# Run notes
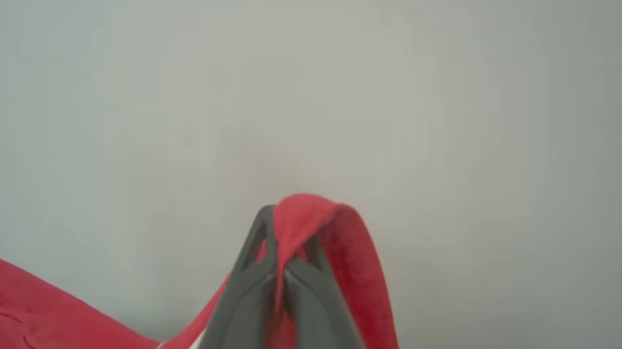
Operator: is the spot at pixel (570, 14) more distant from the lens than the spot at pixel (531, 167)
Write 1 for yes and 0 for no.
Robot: 0
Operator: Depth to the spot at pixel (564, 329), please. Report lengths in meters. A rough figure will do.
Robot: about 0.37 metres
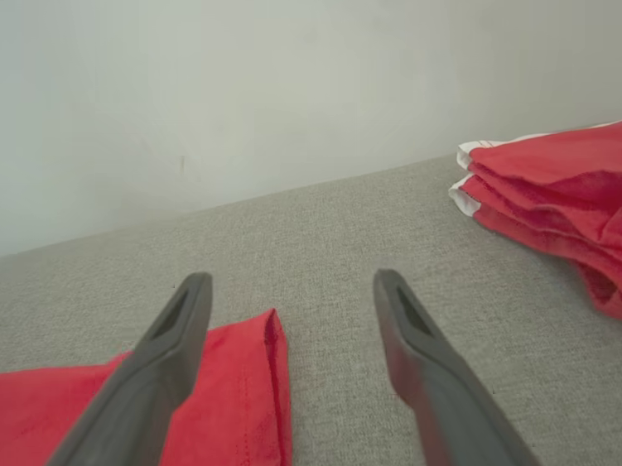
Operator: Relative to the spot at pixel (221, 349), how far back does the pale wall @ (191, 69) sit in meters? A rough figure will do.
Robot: about 0.26 metres
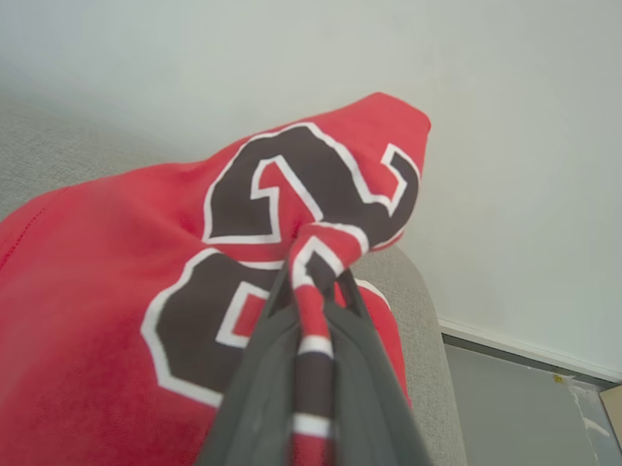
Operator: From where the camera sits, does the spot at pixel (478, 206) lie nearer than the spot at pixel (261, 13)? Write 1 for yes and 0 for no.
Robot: 0
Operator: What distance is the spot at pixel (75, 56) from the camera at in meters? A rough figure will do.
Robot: about 0.39 metres
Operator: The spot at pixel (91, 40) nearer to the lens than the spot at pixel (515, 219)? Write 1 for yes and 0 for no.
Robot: 1
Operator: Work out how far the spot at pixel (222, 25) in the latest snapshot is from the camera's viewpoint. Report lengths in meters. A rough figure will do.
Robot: about 0.36 metres
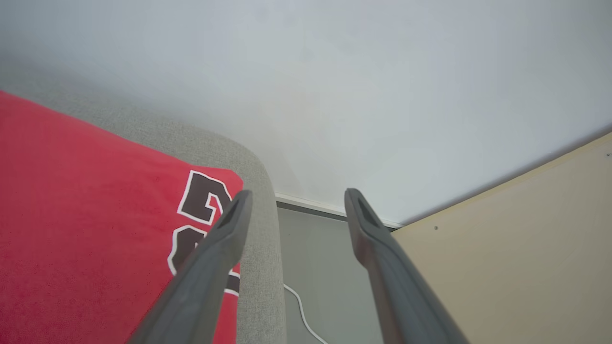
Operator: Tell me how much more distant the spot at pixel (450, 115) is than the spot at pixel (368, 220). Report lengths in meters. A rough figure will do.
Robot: about 0.39 metres
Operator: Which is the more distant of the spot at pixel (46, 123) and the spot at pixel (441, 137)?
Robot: the spot at pixel (441, 137)
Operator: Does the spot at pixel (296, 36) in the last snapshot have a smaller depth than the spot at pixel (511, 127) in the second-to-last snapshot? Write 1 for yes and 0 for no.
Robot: 1
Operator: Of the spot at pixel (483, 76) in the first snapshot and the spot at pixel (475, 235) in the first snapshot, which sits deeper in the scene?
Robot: the spot at pixel (475, 235) in the first snapshot
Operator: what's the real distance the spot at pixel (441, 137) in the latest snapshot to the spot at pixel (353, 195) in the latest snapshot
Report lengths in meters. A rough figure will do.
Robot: about 0.52 metres
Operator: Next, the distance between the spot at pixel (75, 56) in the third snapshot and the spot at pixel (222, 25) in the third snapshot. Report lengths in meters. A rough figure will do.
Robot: about 0.16 metres
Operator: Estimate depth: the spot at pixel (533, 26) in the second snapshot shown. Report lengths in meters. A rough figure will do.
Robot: about 0.44 metres
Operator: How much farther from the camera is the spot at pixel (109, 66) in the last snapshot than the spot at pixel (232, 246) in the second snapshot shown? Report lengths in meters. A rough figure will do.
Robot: 0.05 metres
